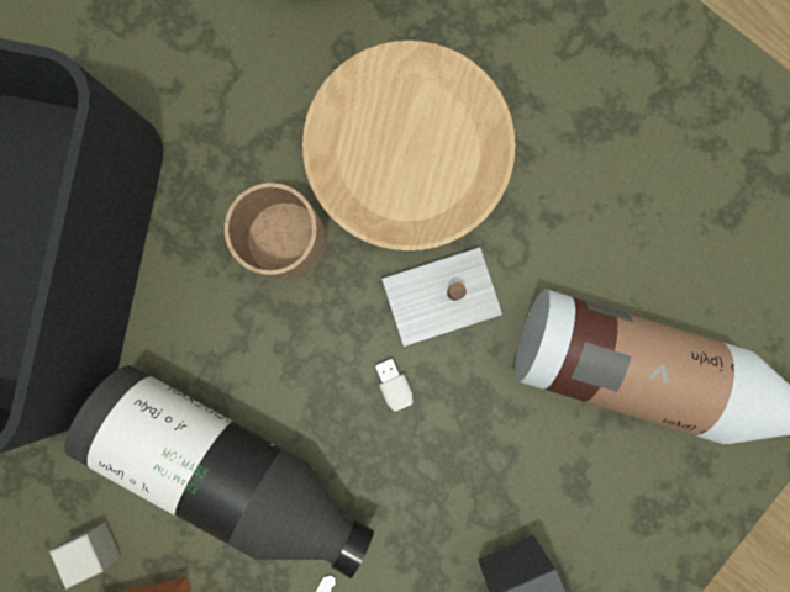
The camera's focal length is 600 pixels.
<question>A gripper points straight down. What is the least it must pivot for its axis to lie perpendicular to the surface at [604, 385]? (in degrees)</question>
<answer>34</answer>
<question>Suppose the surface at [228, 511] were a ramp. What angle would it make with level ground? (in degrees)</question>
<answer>7</answer>
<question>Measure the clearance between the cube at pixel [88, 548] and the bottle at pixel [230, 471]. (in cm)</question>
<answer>4.2</answer>
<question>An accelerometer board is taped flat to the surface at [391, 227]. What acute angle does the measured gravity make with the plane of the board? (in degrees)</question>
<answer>55</answer>
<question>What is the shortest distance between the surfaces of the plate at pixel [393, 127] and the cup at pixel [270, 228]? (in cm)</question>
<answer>0.6</answer>
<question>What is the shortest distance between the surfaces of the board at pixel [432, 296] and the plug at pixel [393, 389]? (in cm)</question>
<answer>1.0</answer>
